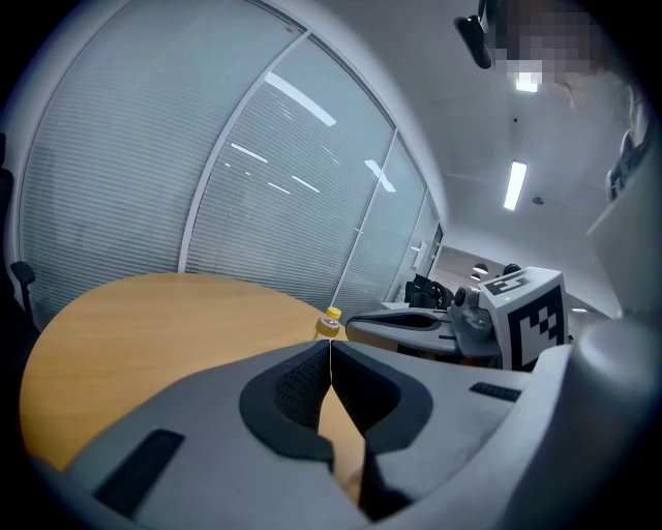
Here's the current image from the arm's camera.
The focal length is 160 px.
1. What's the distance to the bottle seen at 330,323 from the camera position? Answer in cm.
41.8
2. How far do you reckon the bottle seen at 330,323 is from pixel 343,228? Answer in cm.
87.5
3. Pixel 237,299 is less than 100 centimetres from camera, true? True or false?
true
